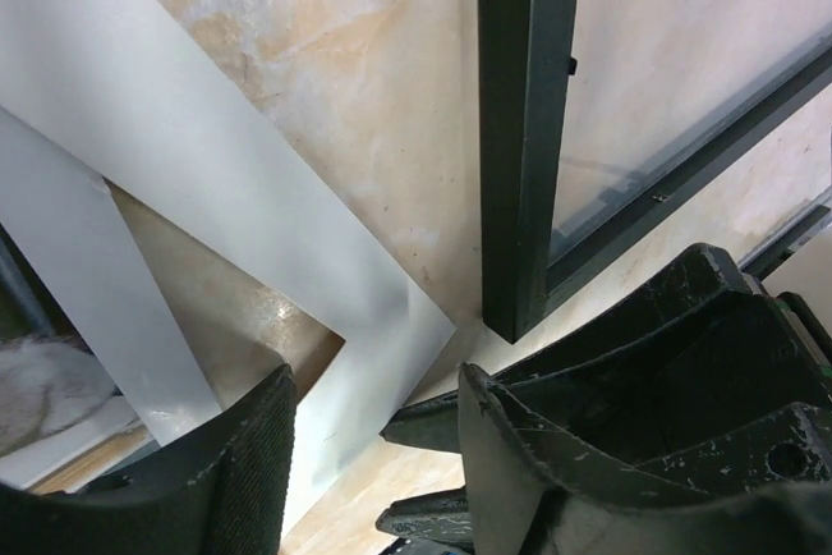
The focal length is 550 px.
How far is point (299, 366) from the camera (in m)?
0.152
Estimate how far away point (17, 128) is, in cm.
7.8
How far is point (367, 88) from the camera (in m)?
0.116
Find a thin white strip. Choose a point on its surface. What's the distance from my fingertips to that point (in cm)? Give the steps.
Where the fingertips would meet: at (377, 379), depth ~ 14.9 cm
Thin white strip: at (46, 195), depth ~ 8.6 cm
Ahead = object depth - fingertip depth = 8.6 - 14.9 = -6.3 cm
Right of the fingertips ~ -5.2 cm
Down from the fingertips ~ -3.7 cm
Distance = sqrt(ahead**2 + right**2 + down**2) = sqrt((-6.3)**2 + (-5.2)**2 + (-3.7)**2) = 9.0 cm
